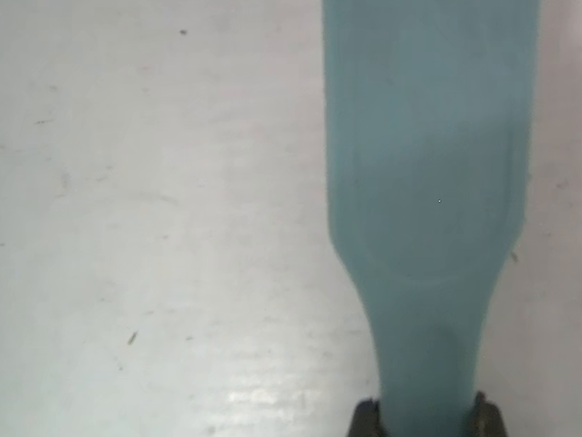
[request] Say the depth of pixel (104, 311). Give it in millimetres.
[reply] About 118 mm.
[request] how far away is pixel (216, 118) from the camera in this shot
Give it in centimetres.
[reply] About 10.3 cm.
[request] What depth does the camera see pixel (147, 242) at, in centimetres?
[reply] About 11.2 cm.
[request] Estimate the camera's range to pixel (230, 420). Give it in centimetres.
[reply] About 11.5 cm.
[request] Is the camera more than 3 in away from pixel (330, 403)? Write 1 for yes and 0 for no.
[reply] 1
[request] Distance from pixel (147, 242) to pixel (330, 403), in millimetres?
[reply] About 50 mm.
